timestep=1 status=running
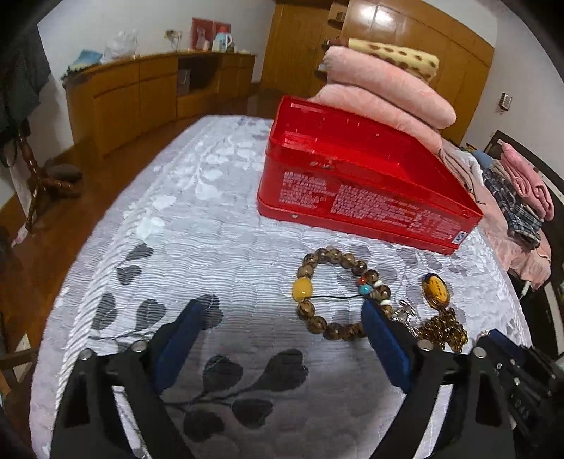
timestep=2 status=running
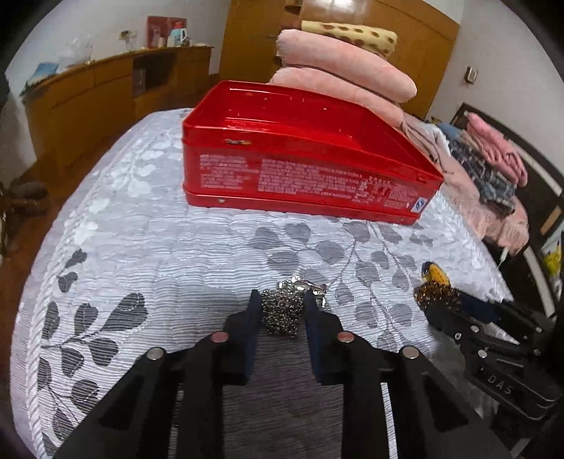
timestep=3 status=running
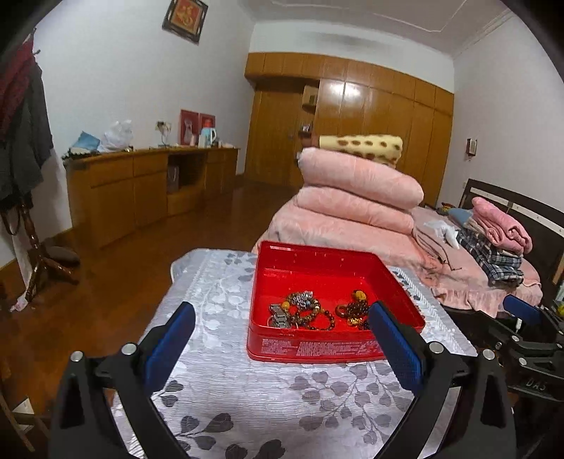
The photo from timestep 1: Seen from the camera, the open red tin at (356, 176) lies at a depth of 5.9 inches.
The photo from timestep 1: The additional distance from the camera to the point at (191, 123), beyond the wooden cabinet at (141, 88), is 20.6 inches.
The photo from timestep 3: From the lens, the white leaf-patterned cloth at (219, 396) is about 7.4 inches away.
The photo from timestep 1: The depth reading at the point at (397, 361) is 2.6 inches.
